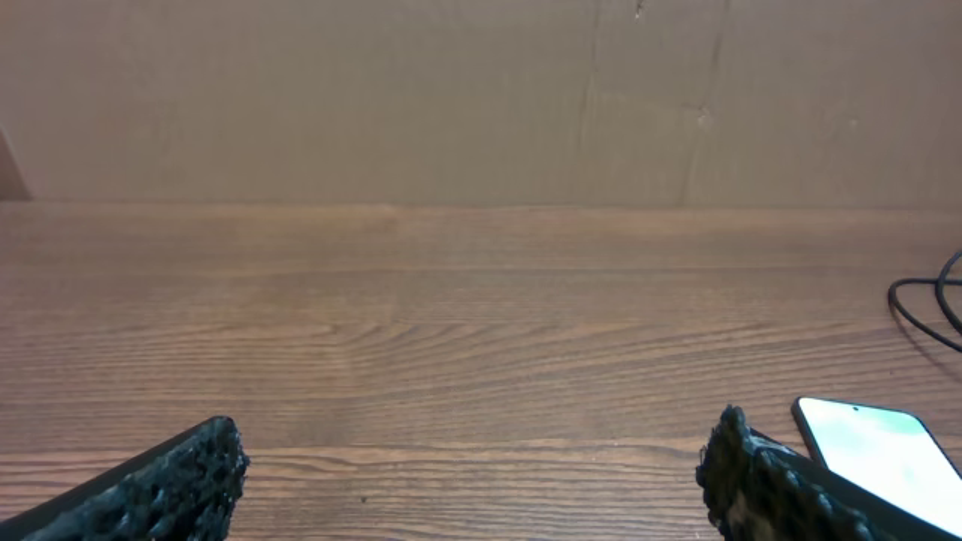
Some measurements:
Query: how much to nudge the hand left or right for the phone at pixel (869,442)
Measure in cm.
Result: Maybe 24.3 cm right.
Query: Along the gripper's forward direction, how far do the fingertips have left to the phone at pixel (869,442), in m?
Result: 0.154 m from the fingertips.
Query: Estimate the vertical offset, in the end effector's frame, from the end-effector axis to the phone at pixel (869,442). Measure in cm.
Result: The gripper should go 15.7 cm down.
